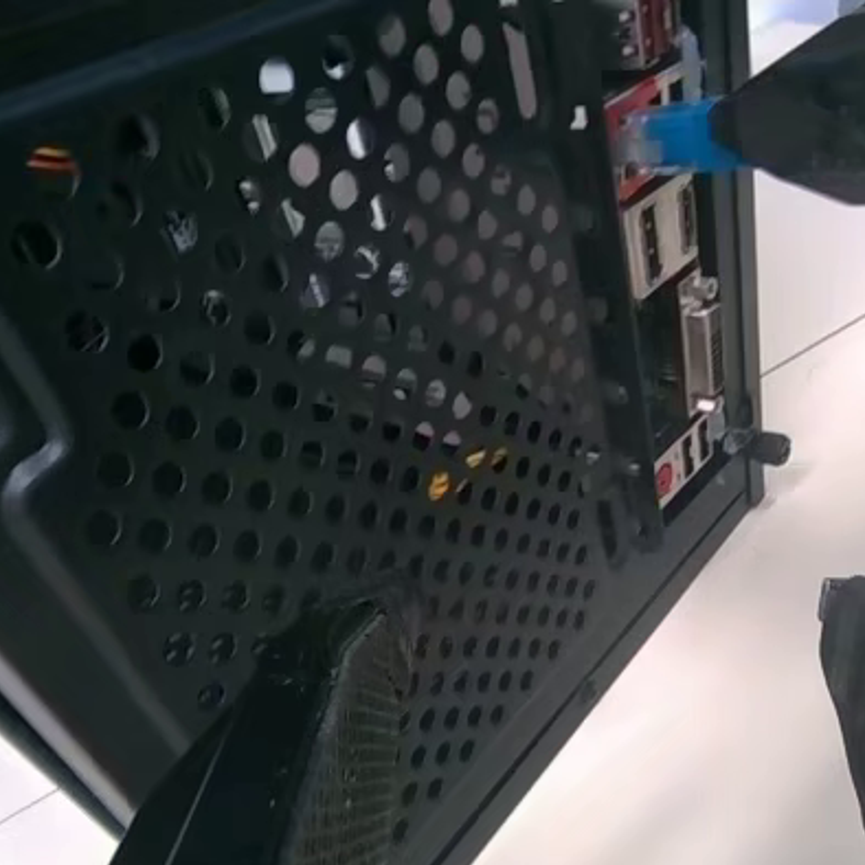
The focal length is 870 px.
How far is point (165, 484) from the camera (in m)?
0.109
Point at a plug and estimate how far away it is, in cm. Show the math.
Location: (694, 139)
Edges: (673, 103), (685, 170)
Apparent size = √((685 − 673)² + (170 − 103)²) = 68 px
Actual size ≈ 1.2 cm
Depth = focal length × actual size / apparent size = 870 × 1.2 / 68 = 15.4 cm
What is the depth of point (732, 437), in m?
0.238
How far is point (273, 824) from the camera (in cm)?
6.2
